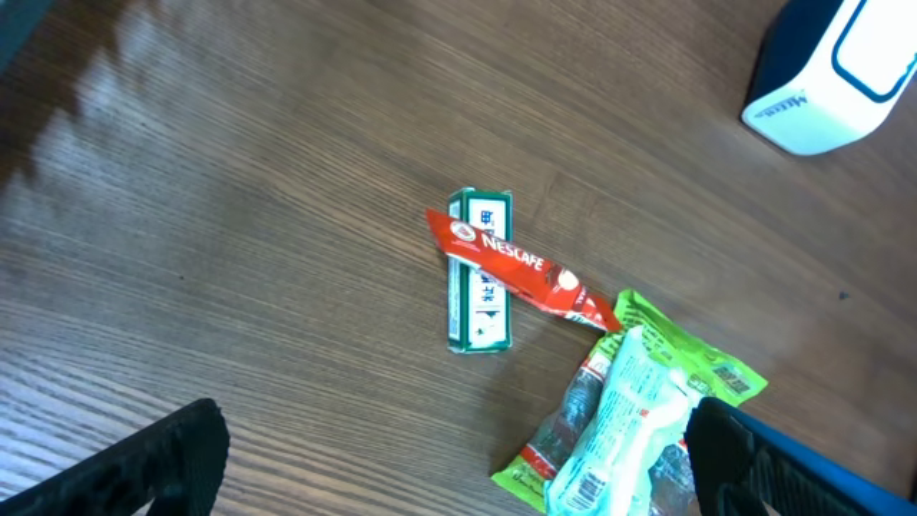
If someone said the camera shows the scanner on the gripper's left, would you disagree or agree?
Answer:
disagree
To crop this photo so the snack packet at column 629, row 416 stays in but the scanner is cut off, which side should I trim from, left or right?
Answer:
right
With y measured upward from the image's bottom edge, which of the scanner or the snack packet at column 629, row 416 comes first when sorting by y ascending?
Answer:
the snack packet
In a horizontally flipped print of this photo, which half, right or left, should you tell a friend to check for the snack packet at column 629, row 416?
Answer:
left
